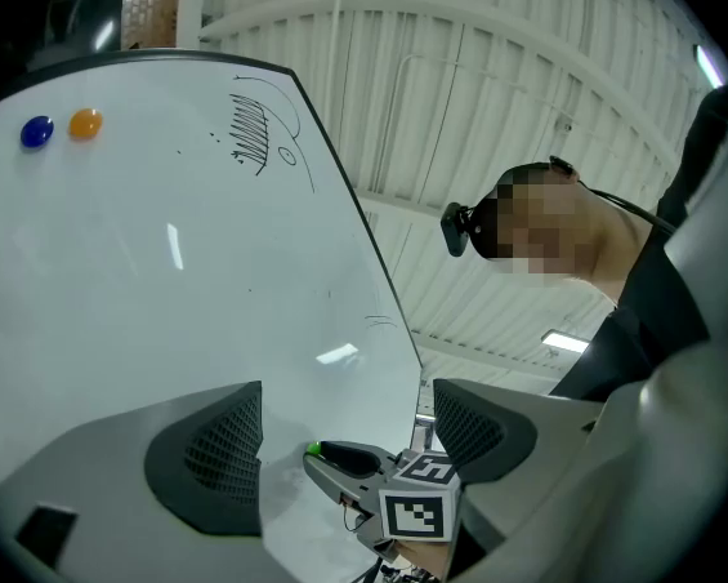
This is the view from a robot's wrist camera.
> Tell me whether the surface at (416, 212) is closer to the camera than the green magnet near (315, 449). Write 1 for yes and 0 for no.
0
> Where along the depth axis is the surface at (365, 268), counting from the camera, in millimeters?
452
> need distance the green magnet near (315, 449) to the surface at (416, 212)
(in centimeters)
153.4
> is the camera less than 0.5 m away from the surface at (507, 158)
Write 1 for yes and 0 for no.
0
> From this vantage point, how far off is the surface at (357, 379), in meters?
0.361
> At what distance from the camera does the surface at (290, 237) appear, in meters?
0.246
